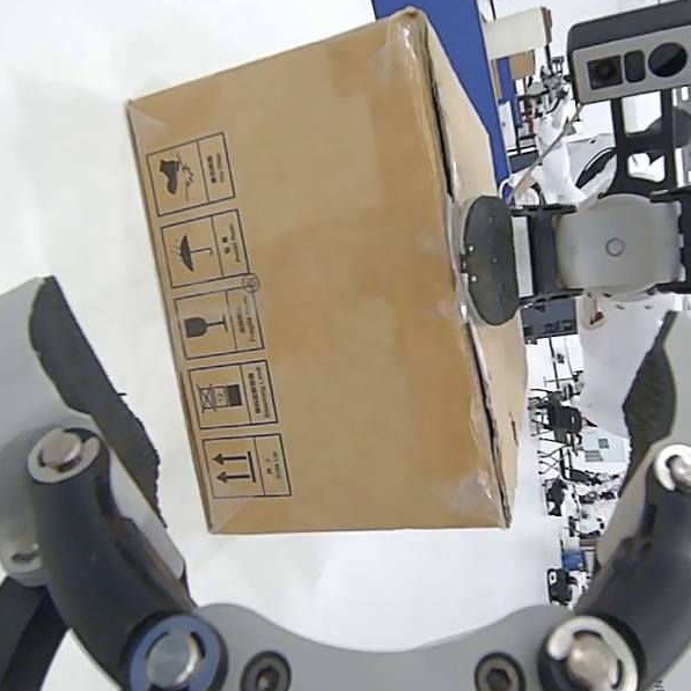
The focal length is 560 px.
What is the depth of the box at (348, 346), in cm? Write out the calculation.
True size ≈ 23.3 cm
Endpoints: (294, 51), (381, 527)
Size in pixels = √((381 − 294)² + (527 − 51)²) = 484 px
Distance = focal length × true size / size in pixels = 560 × 23.3 / 484 = 27.0 cm
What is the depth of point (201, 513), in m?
0.29
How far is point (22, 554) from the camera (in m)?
0.08
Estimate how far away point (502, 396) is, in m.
0.29
